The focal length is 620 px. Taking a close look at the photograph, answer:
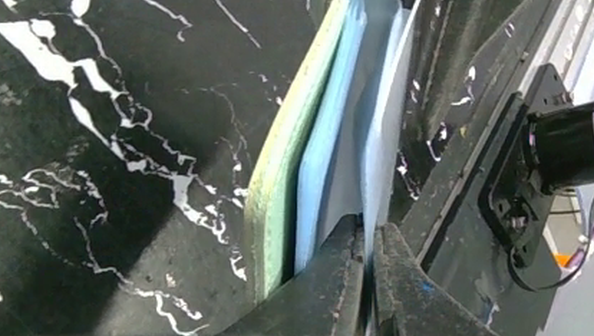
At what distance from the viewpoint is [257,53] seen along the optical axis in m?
0.304

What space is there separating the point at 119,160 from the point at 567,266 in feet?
1.267

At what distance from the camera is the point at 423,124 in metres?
0.157

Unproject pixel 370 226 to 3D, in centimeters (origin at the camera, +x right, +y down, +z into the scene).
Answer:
(1.5, 1.2, 12.7)

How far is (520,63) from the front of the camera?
51.0cm

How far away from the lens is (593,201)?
0.542 meters

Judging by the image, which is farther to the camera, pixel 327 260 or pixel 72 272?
pixel 72 272

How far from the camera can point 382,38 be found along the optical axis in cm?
14.5

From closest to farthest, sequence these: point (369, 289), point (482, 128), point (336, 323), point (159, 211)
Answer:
1. point (336, 323)
2. point (369, 289)
3. point (159, 211)
4. point (482, 128)

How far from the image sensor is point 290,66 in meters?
0.318

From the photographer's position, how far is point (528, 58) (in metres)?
0.524

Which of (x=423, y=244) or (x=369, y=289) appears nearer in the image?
(x=369, y=289)

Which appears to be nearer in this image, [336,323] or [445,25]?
[336,323]

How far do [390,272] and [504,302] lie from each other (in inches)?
13.48

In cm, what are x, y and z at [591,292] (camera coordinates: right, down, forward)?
(25.8, 10.9, 51.5)

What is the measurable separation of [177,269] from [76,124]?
67 millimetres

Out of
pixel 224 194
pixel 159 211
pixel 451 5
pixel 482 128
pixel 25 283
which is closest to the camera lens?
pixel 451 5

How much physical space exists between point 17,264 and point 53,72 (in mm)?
69

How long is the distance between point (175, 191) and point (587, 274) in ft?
1.326

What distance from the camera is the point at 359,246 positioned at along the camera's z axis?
12.0 centimetres

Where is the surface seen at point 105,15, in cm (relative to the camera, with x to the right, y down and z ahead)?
(-7.4, -6.0, 25.3)

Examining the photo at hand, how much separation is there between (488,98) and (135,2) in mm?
289

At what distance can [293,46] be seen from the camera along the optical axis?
32.2 centimetres
